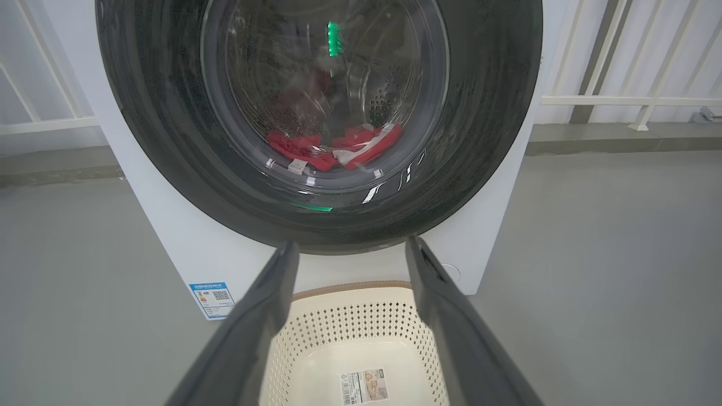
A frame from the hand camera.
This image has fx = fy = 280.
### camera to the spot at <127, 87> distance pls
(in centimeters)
27.0 cm.

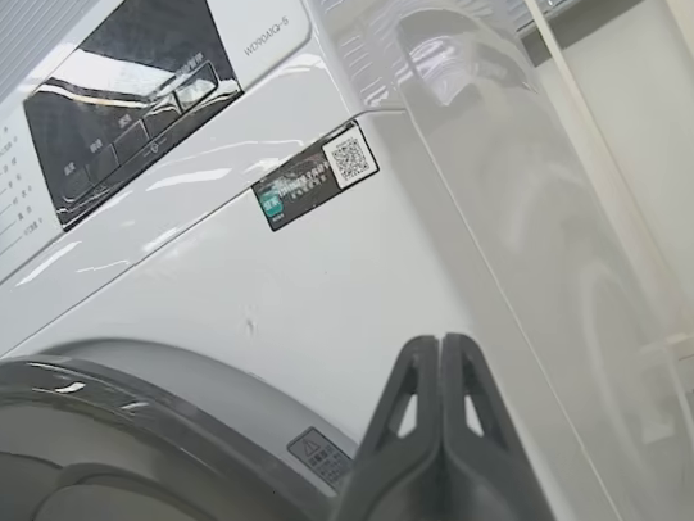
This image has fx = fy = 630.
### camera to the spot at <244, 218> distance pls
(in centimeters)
29.4 cm.

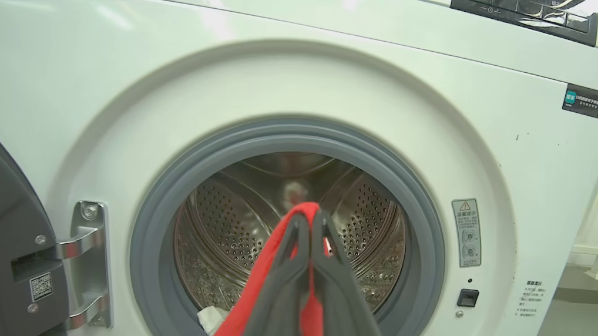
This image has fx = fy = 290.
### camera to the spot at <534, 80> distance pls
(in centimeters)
23.2 cm.

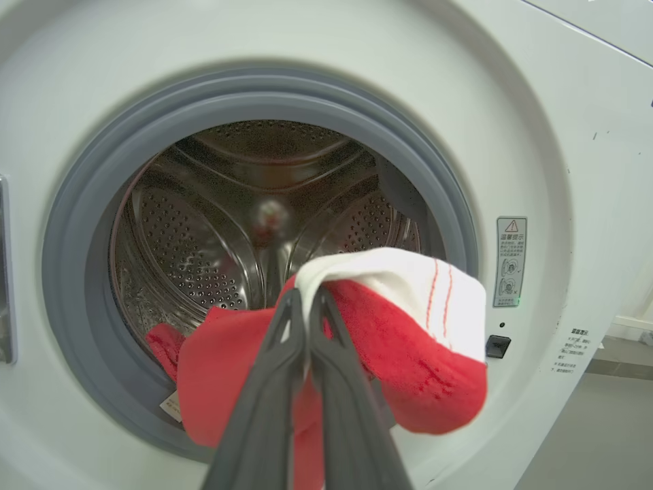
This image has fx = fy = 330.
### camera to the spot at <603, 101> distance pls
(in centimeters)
21.5 cm.

